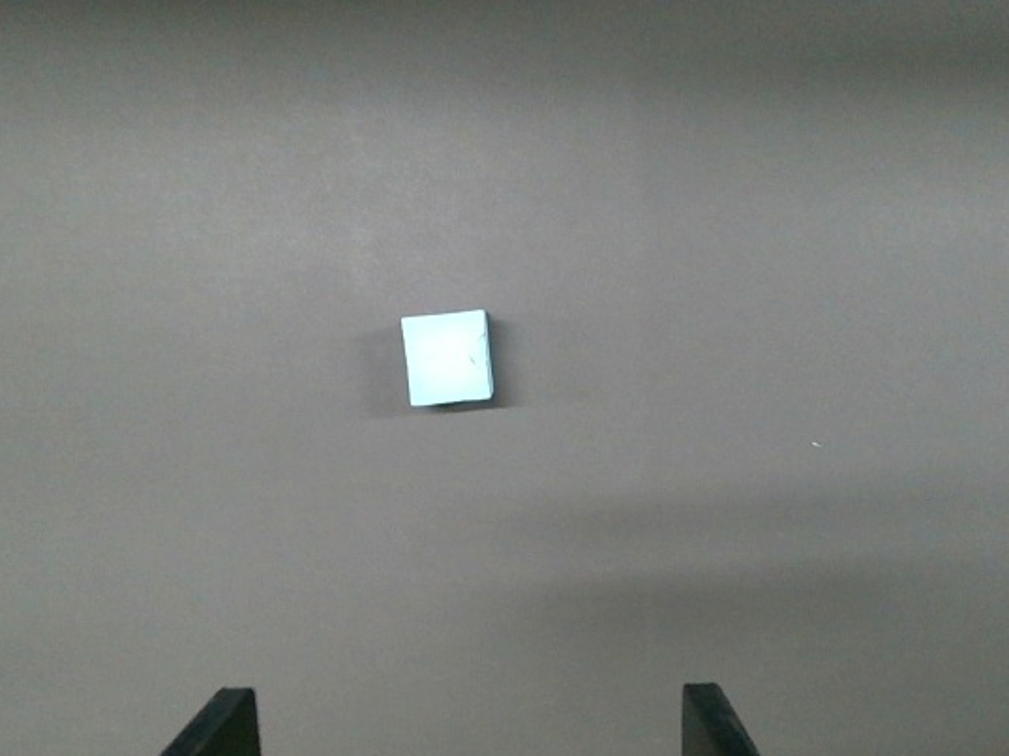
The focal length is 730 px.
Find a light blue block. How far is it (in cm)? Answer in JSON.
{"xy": [449, 366], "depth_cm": 51.1}
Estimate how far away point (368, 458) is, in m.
0.58
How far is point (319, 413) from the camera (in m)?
0.57
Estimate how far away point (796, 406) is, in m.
0.57
